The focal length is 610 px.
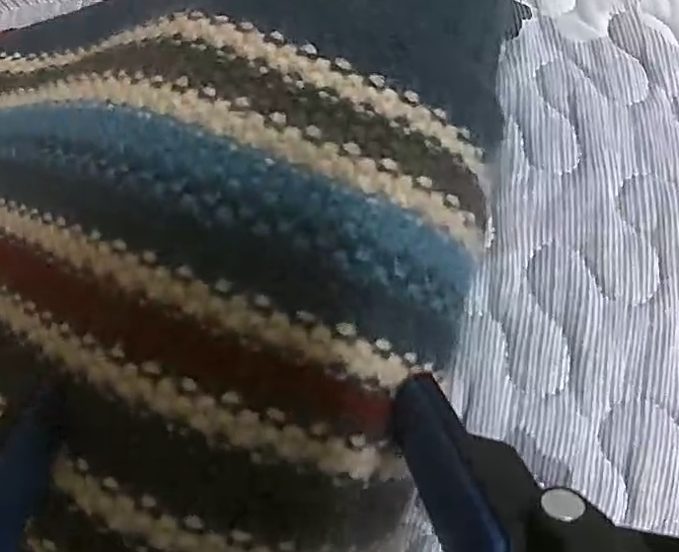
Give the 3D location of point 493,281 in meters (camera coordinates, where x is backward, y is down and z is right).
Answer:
(-0.178, 0.002, 0.046)

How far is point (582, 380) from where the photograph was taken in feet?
0.53

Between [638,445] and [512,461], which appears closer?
[512,461]

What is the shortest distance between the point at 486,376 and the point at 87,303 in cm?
11.1

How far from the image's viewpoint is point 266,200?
0.11 meters

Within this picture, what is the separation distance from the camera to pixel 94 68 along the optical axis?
136 mm

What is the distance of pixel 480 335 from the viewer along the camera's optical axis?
0.17 meters

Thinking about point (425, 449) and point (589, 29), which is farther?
point (589, 29)

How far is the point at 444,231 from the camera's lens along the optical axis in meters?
0.12

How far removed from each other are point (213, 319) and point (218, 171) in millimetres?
28

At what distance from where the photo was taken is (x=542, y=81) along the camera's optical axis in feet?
0.62

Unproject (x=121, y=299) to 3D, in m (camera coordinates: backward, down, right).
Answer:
(-0.113, 0.005, -0.042)

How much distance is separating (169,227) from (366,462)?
5.9 cm

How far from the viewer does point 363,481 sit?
0.368 feet

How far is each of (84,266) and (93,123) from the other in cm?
3.4

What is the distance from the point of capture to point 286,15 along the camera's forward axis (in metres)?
0.12

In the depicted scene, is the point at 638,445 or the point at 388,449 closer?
the point at 388,449

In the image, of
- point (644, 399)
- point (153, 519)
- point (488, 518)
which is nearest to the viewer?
point (488, 518)

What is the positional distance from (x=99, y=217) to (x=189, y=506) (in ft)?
0.20

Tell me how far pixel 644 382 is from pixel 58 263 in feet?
0.51

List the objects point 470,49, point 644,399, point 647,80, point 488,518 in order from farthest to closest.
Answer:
point 647,80 → point 644,399 → point 470,49 → point 488,518

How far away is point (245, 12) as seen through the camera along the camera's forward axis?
0.12 metres

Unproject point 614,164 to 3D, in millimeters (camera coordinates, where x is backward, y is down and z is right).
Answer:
(-174, -33, 87)
